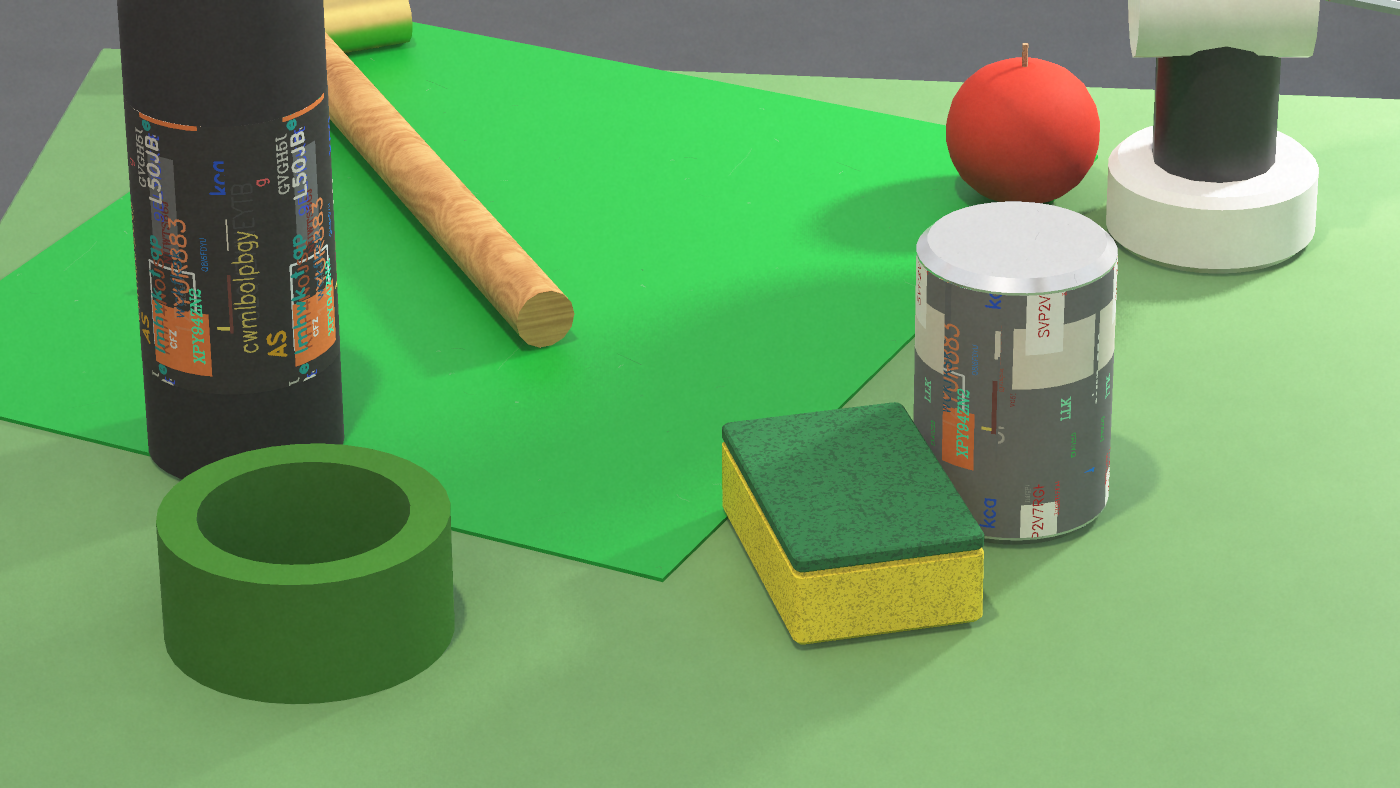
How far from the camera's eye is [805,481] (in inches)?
65.30

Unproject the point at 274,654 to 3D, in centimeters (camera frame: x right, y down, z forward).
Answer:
(-14.8, 9.1, 158.6)

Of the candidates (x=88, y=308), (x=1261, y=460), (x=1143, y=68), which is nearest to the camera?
(x=1261, y=460)

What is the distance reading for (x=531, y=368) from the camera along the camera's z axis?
71.68 inches

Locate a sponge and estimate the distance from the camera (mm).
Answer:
(852, 523), 1630 mm

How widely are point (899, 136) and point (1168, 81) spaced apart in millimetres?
171

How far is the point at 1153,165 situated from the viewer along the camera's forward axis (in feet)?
6.267

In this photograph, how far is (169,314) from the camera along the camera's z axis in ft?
5.602

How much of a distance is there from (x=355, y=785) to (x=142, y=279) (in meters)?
0.261

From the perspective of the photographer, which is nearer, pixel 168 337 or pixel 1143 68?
pixel 168 337

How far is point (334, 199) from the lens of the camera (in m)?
1.965

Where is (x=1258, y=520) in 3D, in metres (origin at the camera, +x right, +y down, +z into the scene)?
(0.210, 0.047, 1.708)

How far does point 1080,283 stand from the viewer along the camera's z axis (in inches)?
64.84

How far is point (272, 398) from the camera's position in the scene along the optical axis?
1.719 m

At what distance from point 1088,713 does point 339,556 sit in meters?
0.285

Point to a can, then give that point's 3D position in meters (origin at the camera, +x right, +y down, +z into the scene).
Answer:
(1018, 364), at (0.116, -0.011, 1.654)

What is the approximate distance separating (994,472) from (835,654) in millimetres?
103

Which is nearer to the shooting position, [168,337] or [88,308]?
[168,337]

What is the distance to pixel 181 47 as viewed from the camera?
1.652 metres
